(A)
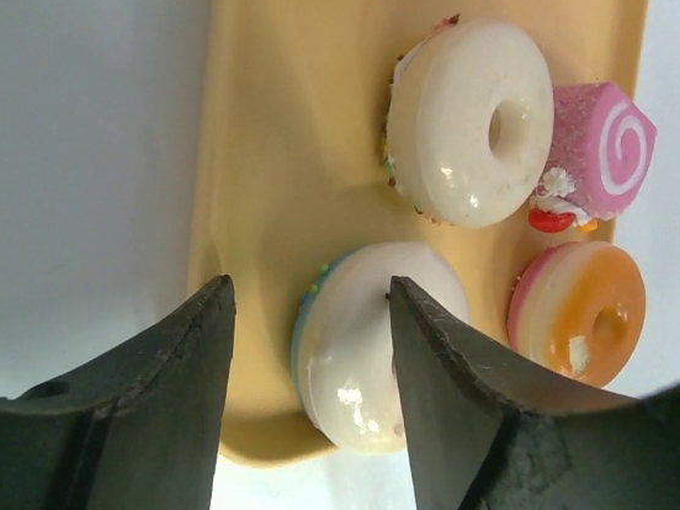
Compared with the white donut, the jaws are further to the left in the image.
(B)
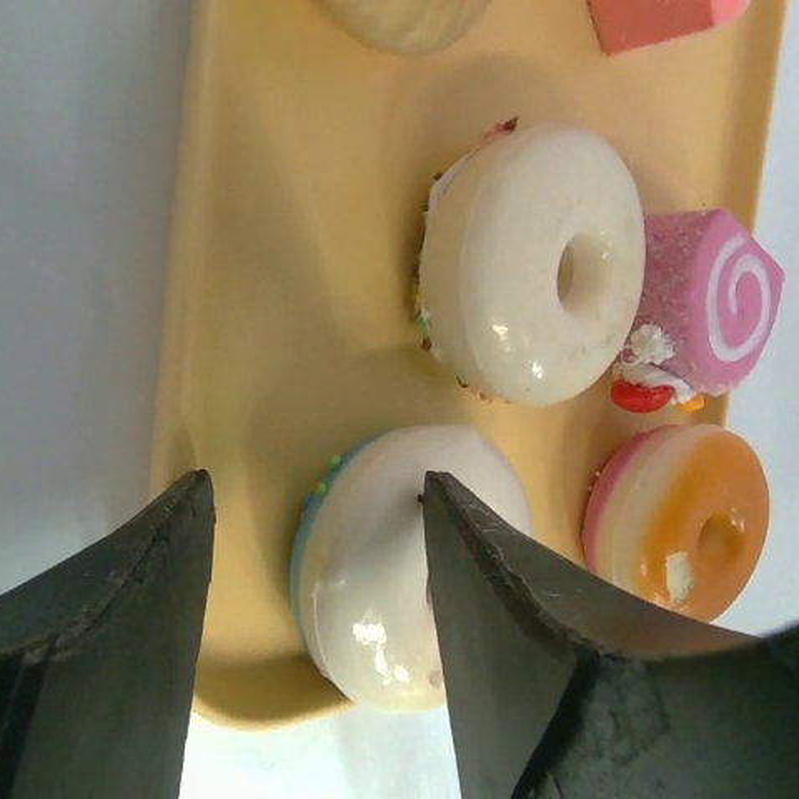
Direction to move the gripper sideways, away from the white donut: left.
